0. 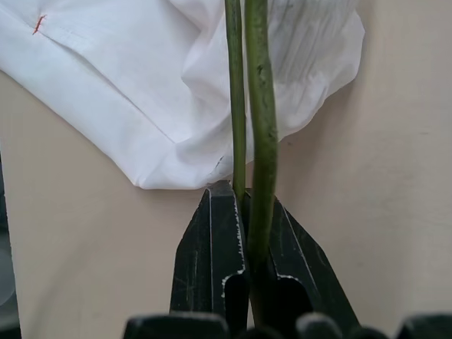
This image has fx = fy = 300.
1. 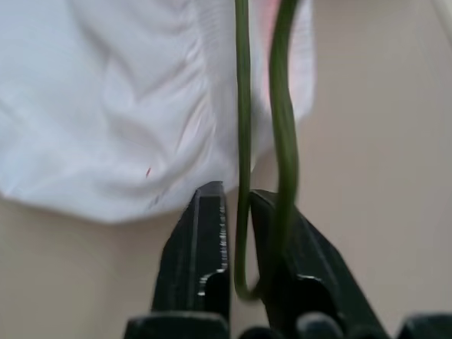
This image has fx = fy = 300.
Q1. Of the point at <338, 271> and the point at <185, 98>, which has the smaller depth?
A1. The point at <338, 271> is nearer.

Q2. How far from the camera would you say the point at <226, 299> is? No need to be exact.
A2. Approximately 6 cm.

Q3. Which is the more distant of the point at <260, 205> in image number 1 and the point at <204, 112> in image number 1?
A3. The point at <204, 112> in image number 1, I'd say.

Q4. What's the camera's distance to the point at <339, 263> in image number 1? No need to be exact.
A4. It's about 7 cm away.

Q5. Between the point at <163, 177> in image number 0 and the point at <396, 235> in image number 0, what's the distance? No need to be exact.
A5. I get 11 cm.

